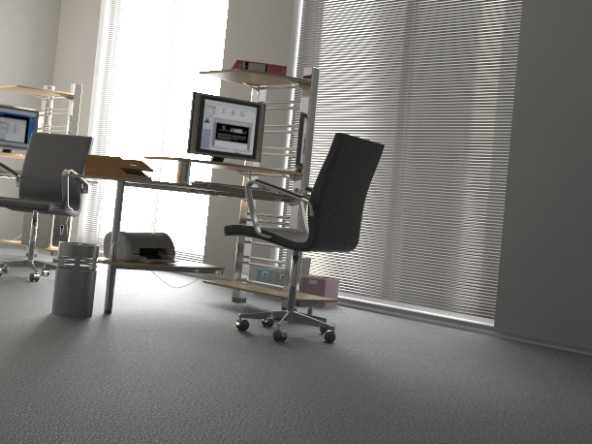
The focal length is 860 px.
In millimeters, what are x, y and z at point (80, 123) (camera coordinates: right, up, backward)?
(-2236, 1021, -8796)

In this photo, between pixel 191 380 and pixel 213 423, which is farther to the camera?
pixel 191 380

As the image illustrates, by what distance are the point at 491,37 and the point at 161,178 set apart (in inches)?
138

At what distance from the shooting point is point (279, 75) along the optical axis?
5270 millimetres

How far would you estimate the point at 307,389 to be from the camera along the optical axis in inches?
126

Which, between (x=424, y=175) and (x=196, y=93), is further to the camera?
(x=424, y=175)

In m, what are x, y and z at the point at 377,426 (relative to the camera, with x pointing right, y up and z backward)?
(0.25, -0.64, -2.75)

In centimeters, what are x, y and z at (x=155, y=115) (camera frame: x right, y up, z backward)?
(-136, 103, -822)

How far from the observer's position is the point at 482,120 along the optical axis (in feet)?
18.4

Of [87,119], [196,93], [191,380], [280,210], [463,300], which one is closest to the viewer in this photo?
[191,380]

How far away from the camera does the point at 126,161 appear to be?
489 cm

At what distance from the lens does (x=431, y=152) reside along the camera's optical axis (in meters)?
5.88

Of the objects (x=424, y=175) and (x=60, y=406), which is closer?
(x=60, y=406)

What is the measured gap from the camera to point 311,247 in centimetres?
422

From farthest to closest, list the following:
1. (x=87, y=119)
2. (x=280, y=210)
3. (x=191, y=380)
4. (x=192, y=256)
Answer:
(x=87, y=119) > (x=192, y=256) > (x=280, y=210) > (x=191, y=380)

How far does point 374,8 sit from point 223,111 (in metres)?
1.69

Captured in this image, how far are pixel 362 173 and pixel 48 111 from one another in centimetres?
419

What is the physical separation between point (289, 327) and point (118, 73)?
4770 mm

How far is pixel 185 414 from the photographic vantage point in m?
2.63

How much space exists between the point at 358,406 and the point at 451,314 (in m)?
2.91

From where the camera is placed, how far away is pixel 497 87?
5553 millimetres

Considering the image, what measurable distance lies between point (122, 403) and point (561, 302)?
3214 mm

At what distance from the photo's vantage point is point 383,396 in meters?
3.22
